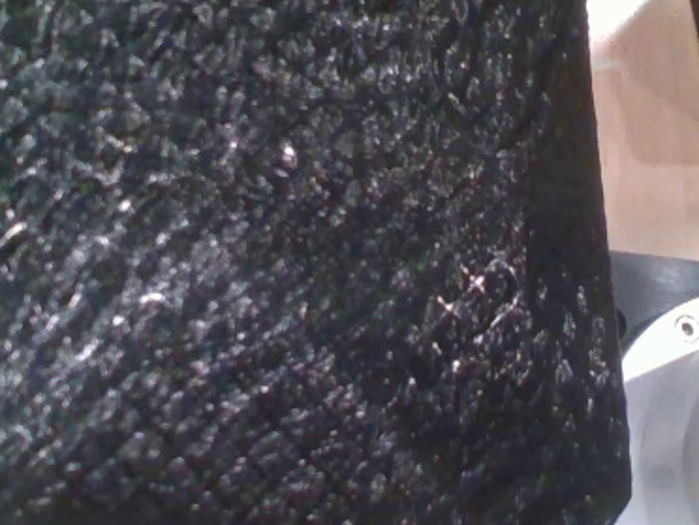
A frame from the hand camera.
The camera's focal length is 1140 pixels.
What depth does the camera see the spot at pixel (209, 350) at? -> 22.5 cm
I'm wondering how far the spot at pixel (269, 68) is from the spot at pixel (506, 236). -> 6.4 cm
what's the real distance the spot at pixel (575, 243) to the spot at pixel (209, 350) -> 9.2 cm
